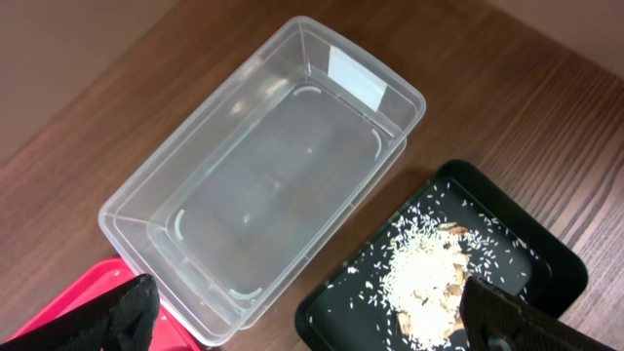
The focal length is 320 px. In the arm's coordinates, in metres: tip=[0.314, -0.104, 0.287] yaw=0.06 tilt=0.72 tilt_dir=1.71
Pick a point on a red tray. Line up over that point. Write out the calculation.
Red tray: at (109, 273)
Where the gripper would land: (326, 274)
Offset right in the picture: about -0.277 m
Offset up in the picture: about -0.002 m
Picture right, in the arm's axes = (cos(yaw), sin(yaw)) = (cos(0.06), sin(0.06)) = (0.998, 0.060)
Picture up, in the arm's axes = (-sin(yaw), cos(yaw)) = (-0.060, 0.998)
Move = offset right * picture right + offset up * picture up = -0.277 * (0.998, 0.060) + (-0.002) * (-0.060, 0.998) = (-0.276, -0.019) m
Goal = tip + move = (0.314, -0.104) + (-0.276, -0.019) = (0.038, -0.123) m
Distance to move = sqrt((-0.276)^2 + (-0.019)^2) = 0.277 m
Lined up before moving (within 0.02 m)? 0.277 >= 0.02, so no
